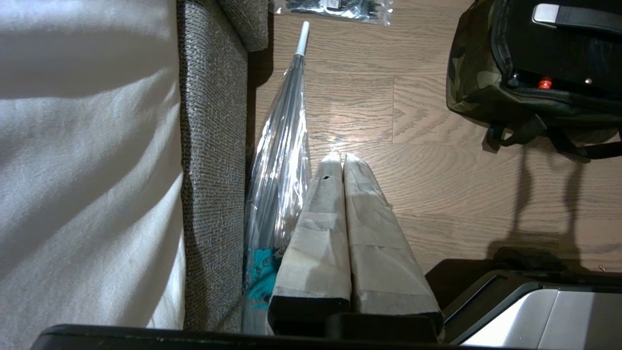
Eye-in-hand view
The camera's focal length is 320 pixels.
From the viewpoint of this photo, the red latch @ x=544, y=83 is 45 centimeters away.
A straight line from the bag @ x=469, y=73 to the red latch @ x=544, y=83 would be 10 centimeters long.
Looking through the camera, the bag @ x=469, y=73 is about 51 centimeters away.
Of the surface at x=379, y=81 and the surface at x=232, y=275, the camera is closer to the surface at x=232, y=275.
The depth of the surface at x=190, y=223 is 29 centimeters.
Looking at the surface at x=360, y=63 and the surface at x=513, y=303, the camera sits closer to the surface at x=513, y=303.
